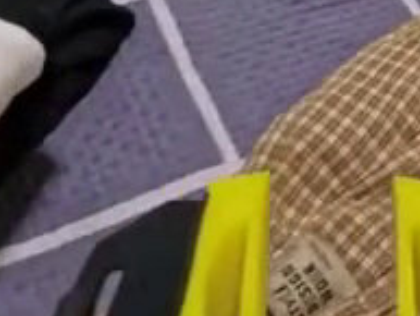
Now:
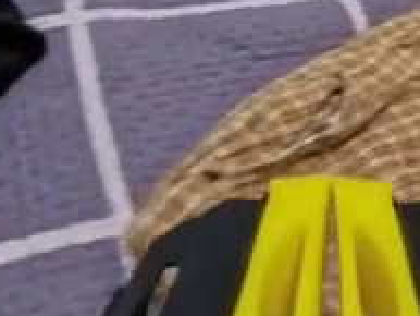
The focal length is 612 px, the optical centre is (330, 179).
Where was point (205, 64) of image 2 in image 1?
[270, 19]
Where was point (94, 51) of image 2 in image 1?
[175, 19]
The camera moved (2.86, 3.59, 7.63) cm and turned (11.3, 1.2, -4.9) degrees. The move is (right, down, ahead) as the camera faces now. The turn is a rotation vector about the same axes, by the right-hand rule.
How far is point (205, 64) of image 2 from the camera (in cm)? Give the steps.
Match in image 1: (270, 19)
Lens distortion: small
With the camera's turn undone = (270, 19) rotated by (-11.3, -1.2, 4.9) degrees = (268, 138)
Parallax in y = 138 - 64 = 74 px
Pixels from centre = 138 - 179 = -41 px
Depth = (focal length · move down - pixels from centre · move ahead) / parallax = (612 · 3.59 - (-41) · 7.63) / 74 = (2197.08 - (-312.83)) / 74 = 2509.91 / 74 = 33.9 cm
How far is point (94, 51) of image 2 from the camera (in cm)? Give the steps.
Match in image 1: (175, 19)
Lens distortion: too large to triangulate
Depth by eye ≈ 32.7 cm
